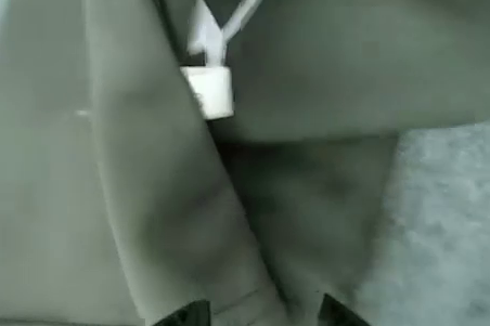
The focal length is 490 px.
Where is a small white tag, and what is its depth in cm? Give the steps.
Location: (210, 82)
Opposite edges: (205, 67), (210, 119)
Apparent size = sqrt((210 - 205)^2 + (119 - 67)^2) = 52 px
Real size ≈ 1.4 cm
Distance = focal length * real size / apparent size = 490 * 1.4 / 52 = 13.2 cm
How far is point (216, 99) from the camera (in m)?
0.143
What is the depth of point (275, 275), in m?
0.151
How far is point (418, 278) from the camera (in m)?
0.144
